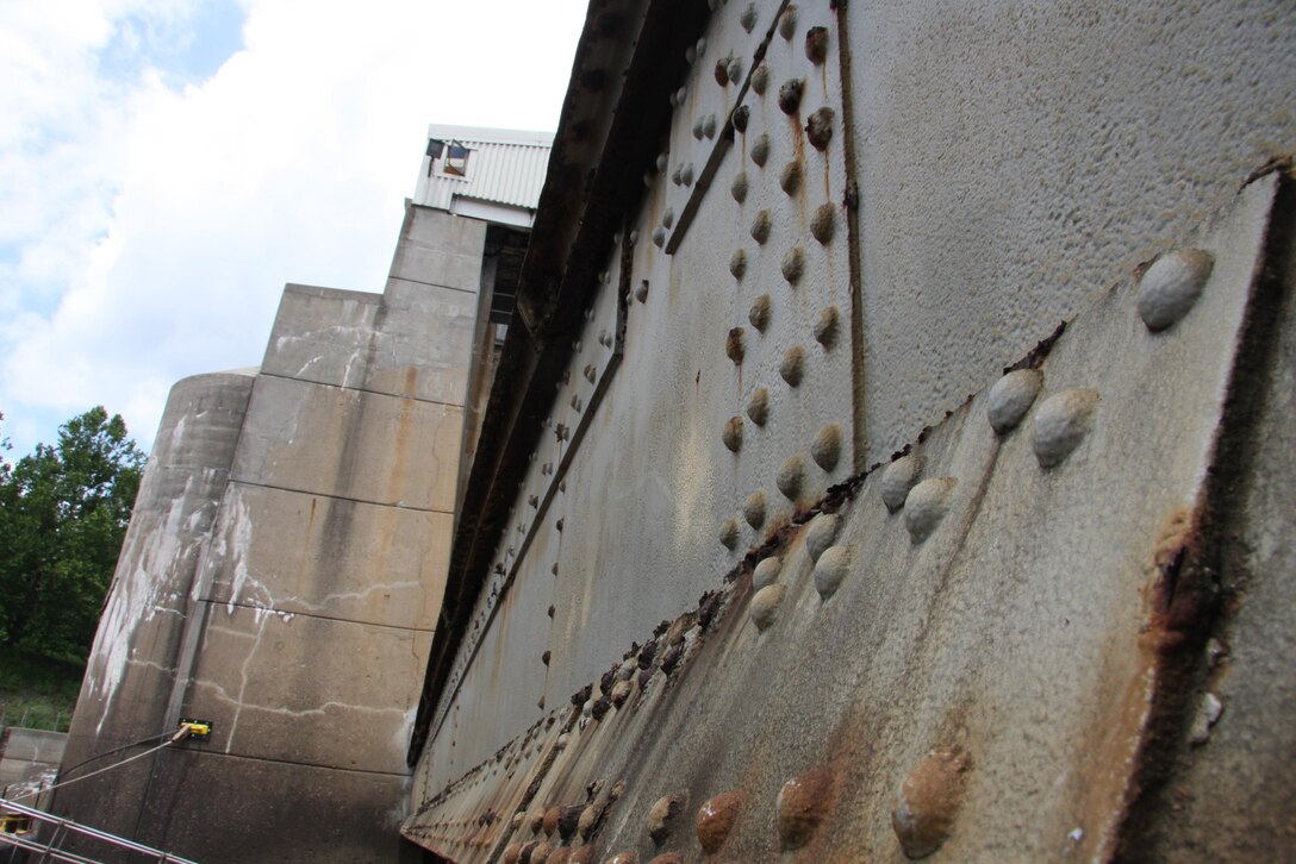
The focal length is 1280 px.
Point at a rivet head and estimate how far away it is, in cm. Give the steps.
Pixel: (1172, 287)
Edge pixels: (1144, 323), (1202, 250)
Apparent size = √((1202 - 1144)² + (323 - 250)²) = 93 px
Physical size ≈ 3.7 cm
Distance from the camera = focal length · physical size / apparent size = 1280 · 3.7 / 93 = 50.9 cm
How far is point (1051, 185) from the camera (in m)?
0.54
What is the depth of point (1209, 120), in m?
0.52
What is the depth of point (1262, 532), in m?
0.49
